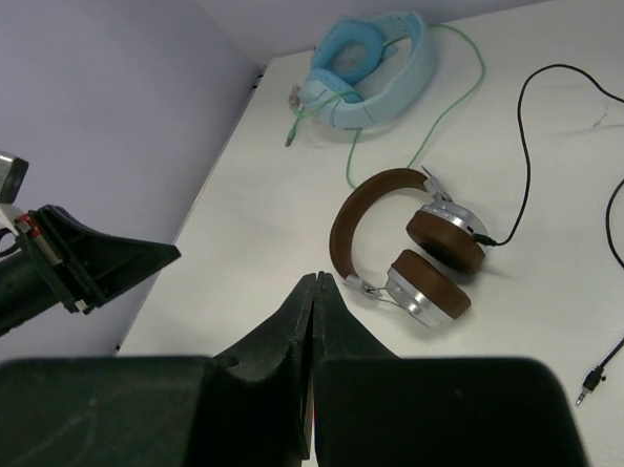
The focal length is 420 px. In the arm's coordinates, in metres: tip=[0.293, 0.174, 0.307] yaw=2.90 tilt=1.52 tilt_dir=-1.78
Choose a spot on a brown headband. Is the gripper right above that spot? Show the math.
Brown headband: pixel (390, 181)
Going straight down, the gripper lands at: (523, 420)
Error right in the picture ≈ -0.075 m
Error up in the picture ≈ 0.276 m
Picture right, in the arm's axes = (cos(yaw), sin(yaw)) = (cos(2.90), sin(2.90)) = (-0.971, 0.239)
Picture up, in the arm's axes = (-sin(yaw), cos(yaw)) = (-0.239, -0.971)
Move = error right · picture right + error up · picture up = -0.075 · (-0.971, 0.239) + 0.276 · (-0.239, -0.971) = (0.007, -0.286) m
Goal = tip + move = (0.293, 0.174) + (0.007, -0.286) = (0.300, -0.112) m
Distance to move = √(0.007² + (-0.286)²) = 0.286 m
Lined up (within 0.02 m)? 0.286 ≥ 0.02, so no
